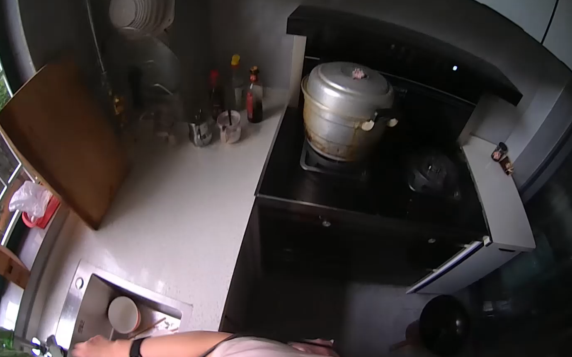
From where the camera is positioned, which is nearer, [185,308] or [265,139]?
[185,308]

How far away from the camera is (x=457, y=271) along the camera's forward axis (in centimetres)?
105.7

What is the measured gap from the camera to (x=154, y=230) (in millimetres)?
707

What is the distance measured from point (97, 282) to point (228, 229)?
1.569 feet

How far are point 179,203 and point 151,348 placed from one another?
0.561 meters

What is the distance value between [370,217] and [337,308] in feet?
2.011

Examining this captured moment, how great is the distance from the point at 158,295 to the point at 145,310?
10.08 inches

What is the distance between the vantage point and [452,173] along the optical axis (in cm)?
89.9

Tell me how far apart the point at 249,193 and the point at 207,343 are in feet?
1.896

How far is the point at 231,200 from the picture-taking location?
2.599 feet

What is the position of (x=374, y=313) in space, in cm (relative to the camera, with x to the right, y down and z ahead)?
(50.1, 76.5, 123.9)

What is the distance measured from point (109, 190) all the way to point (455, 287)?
5.655 feet

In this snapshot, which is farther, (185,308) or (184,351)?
(185,308)

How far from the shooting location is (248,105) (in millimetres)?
983

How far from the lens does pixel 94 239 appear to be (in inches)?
25.66

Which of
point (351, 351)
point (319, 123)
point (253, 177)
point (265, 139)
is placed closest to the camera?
point (319, 123)

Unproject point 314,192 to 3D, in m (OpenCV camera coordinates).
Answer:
(0.111, 0.056, 1.003)

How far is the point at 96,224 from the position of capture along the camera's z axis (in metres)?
0.676

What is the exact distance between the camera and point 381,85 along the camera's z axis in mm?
700

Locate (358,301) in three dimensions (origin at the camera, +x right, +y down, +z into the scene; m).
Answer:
(0.422, 0.711, 1.317)

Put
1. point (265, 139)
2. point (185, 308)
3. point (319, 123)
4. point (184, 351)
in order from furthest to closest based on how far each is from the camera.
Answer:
point (265, 139)
point (319, 123)
point (185, 308)
point (184, 351)

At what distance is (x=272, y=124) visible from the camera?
103.5cm

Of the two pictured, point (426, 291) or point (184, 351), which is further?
point (426, 291)
